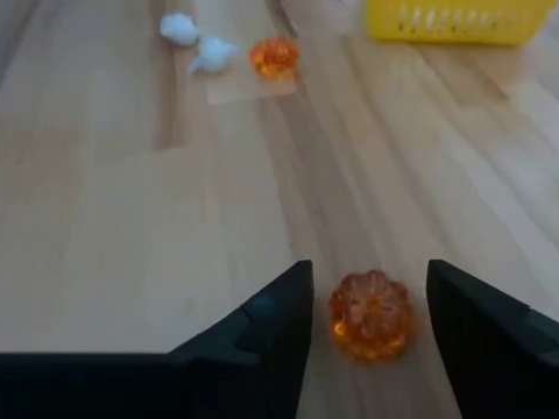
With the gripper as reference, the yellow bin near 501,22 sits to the right.
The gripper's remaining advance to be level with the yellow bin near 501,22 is 0.120 m.
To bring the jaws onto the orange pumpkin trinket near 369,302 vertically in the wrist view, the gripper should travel 0.005 m down.
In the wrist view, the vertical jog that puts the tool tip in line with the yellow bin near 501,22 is 0.079 m up.
